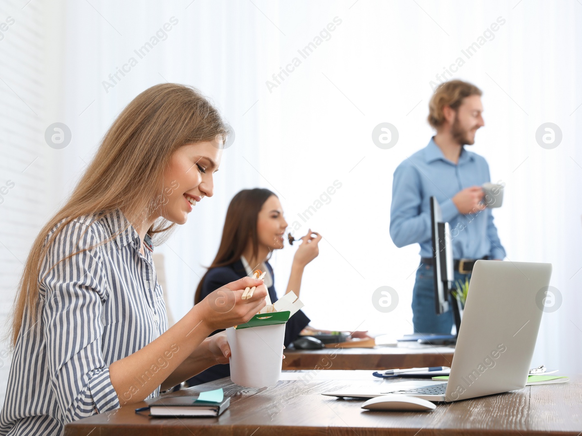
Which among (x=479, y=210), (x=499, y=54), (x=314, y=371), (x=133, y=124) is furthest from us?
(x=499, y=54)

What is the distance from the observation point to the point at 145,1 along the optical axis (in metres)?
3.86

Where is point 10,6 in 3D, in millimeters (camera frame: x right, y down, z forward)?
(-1696, -1281, 3355)

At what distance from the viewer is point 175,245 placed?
145 inches

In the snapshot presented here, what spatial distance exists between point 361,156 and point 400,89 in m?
0.51

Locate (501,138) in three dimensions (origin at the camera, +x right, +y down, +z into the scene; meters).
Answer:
(1.30, -0.49, 3.35)

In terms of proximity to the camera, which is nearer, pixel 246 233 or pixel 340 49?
pixel 246 233

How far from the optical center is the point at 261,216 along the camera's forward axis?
2.33 m

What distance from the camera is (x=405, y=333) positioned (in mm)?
3398

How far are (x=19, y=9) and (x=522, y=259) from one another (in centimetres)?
346

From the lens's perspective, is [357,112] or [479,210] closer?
[479,210]

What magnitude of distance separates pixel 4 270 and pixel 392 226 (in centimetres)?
219

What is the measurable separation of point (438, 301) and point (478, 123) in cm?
144

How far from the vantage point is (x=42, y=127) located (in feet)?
12.1

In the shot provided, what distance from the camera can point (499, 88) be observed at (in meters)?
3.39

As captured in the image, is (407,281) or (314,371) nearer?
(314,371)

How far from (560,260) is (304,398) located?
2785 millimetres

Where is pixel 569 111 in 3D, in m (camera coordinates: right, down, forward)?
(1.70, -0.65, 3.31)

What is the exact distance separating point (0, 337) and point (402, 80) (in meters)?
2.83

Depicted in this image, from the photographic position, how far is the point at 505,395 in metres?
0.97

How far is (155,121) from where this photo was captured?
3.77 feet

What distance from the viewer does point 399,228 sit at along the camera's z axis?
286 cm

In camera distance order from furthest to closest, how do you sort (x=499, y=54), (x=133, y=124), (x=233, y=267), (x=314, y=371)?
(x=499, y=54) > (x=233, y=267) > (x=314, y=371) > (x=133, y=124)
